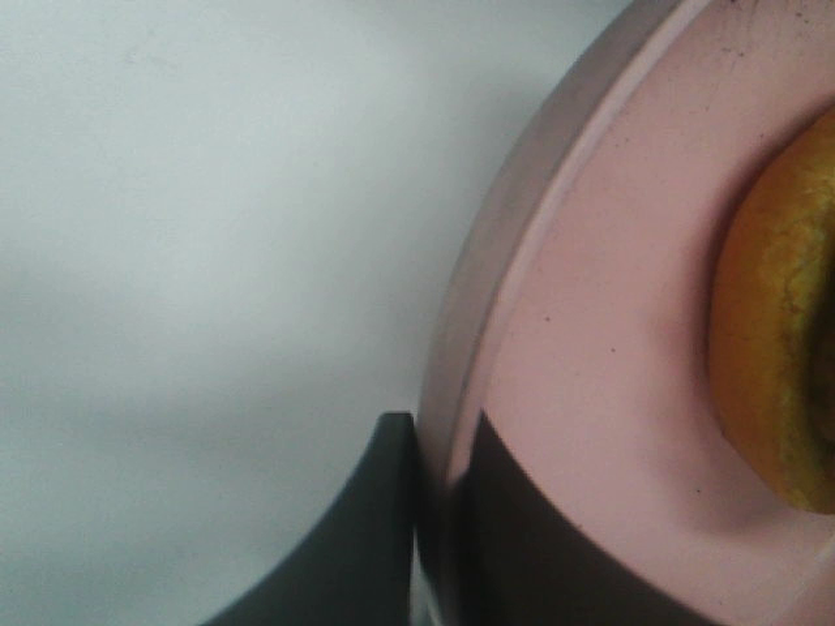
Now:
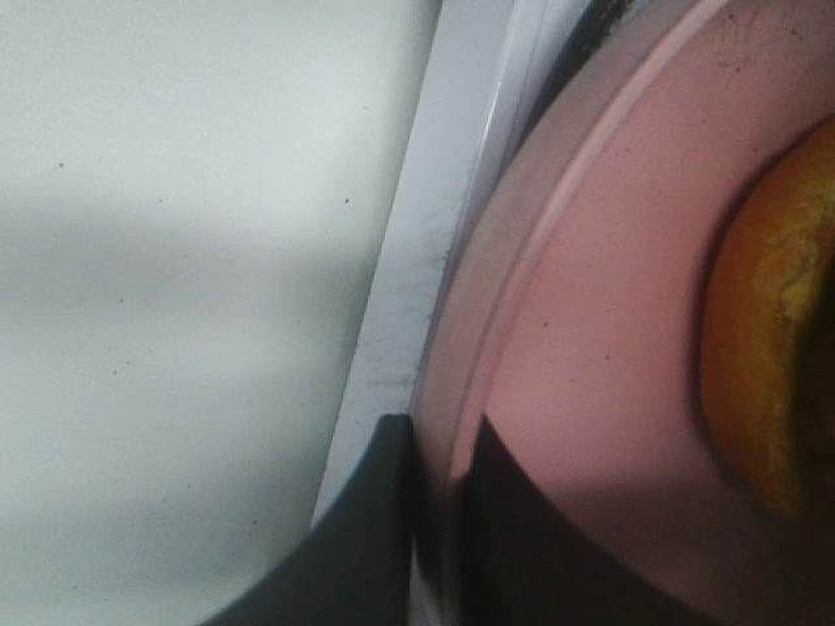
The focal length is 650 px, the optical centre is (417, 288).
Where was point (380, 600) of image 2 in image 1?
on the gripper
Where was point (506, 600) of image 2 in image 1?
on the gripper
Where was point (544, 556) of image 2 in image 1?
on the gripper
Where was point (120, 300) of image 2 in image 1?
hidden
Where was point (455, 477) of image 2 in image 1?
on the gripper
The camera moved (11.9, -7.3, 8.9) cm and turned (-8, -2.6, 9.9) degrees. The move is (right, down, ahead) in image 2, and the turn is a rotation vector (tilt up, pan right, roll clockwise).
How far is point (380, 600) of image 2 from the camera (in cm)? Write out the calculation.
Match in image 1: it moves with the camera, so can't triangulate
Estimated depth ≈ 6.4 cm
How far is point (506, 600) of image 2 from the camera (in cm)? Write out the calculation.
Match in image 1: it moves with the camera, so can't triangulate
Estimated depth ≈ 6.4 cm
